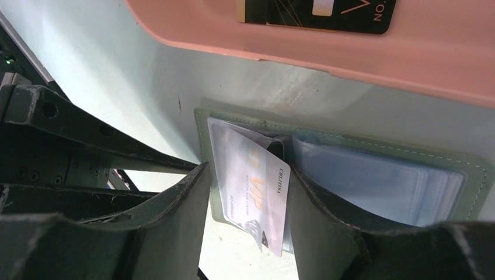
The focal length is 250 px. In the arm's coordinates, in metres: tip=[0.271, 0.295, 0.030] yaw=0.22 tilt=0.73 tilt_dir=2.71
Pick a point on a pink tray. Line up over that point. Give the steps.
Pink tray: at (430, 58)
Spot straight below the gripper: (255, 161)
Gap right in the picture ~ 0.073 m
Gap up in the picture ~ 0.068 m
Picture right, in the arm's axes = (cos(yaw), sin(yaw)) = (cos(0.22), sin(0.22)) = (0.976, 0.218)
Picture up, in the arm's axes = (-sin(yaw), cos(yaw)) = (-0.218, 0.976)
Move = gap right * picture right + gap up * picture up = 0.073 * (0.976, 0.218) + 0.068 * (-0.218, 0.976) = (0.056, 0.082) m
Target = tip + move = (0.271, 0.295) + (0.056, 0.082) = (0.327, 0.377) m
Length of the move = sqrt(0.056**2 + 0.082**2) = 0.099 m
Lined up before moving (within 0.02 m)? 0.099 >= 0.02, so no
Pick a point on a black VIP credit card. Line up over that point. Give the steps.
Black VIP credit card: at (353, 16)
Spot straight below the gripper: (255, 161)
Gap right in the picture ~ 0.043 m
Gap up in the picture ~ 0.082 m
Picture right, in the arm's axes = (cos(yaw), sin(yaw)) = (cos(0.22), sin(0.22)) = (0.976, 0.218)
Picture up, in the arm's axes = (-sin(yaw), cos(yaw)) = (-0.218, 0.976)
Move = gap right * picture right + gap up * picture up = 0.043 * (0.976, 0.218) + 0.082 * (-0.218, 0.976) = (0.024, 0.089) m
Target = tip + move = (0.271, 0.295) + (0.024, 0.089) = (0.295, 0.384) m
Length of the move = sqrt(0.024**2 + 0.089**2) = 0.092 m
Lined up before moving (within 0.02 m)? 0.092 >= 0.02, so no
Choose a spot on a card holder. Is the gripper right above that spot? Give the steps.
Card holder: at (464, 164)
Spot straight below the gripper: (255, 161)
Gap right in the picture ~ 0.095 m
Gap up in the picture ~ 0.028 m
Picture right, in the arm's axes = (cos(yaw), sin(yaw)) = (cos(0.22), sin(0.22)) = (0.976, 0.218)
Picture up, in the arm's axes = (-sin(yaw), cos(yaw)) = (-0.218, 0.976)
Move = gap right * picture right + gap up * picture up = 0.095 * (0.976, 0.218) + 0.028 * (-0.218, 0.976) = (0.087, 0.048) m
Target = tip + move = (0.271, 0.295) + (0.087, 0.048) = (0.358, 0.343) m
Length of the move = sqrt(0.087**2 + 0.048**2) = 0.099 m
Lined up (within 0.02 m)? 0.099 >= 0.02, so no
